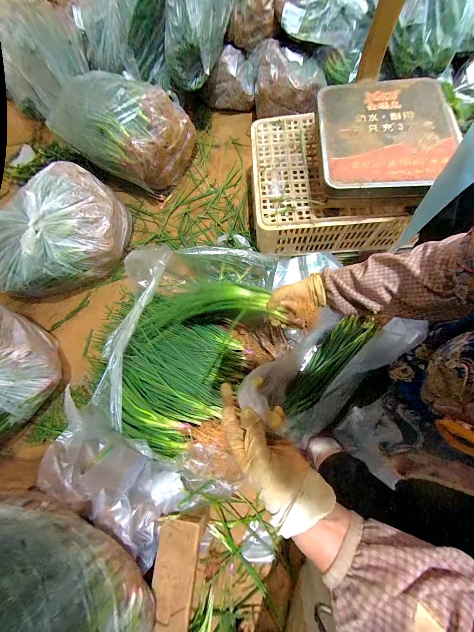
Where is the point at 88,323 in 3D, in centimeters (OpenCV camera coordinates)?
(-50.7, 2.4, 75.1)

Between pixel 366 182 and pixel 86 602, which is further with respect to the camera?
pixel 366 182

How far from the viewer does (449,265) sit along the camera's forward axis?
279 millimetres

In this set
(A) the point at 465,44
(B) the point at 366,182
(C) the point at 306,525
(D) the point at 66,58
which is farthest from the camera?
(D) the point at 66,58

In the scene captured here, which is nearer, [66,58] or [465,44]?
[465,44]

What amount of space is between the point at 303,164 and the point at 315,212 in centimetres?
16.5

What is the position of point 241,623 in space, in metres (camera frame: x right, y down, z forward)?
(0.010, 0.731, 0.523)

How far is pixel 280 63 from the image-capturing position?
2.406 ft

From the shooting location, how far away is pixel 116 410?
0.502 meters

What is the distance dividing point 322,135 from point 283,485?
2.305 ft

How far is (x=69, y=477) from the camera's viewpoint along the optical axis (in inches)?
21.20

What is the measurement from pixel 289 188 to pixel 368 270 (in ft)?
1.288

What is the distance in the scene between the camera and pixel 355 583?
180 millimetres

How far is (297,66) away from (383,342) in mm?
953

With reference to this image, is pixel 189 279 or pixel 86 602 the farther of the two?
pixel 189 279

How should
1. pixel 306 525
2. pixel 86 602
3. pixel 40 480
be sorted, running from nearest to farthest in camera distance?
pixel 306 525
pixel 86 602
pixel 40 480

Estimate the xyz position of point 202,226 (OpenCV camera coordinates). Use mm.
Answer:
(-128, -330, 811)

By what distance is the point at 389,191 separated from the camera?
1.625ft

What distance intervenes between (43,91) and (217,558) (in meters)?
1.672

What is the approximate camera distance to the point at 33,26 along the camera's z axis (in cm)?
76.7

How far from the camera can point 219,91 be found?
875 mm

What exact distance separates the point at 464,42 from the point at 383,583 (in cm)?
123.1

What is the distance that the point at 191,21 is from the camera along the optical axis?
65.3 cm
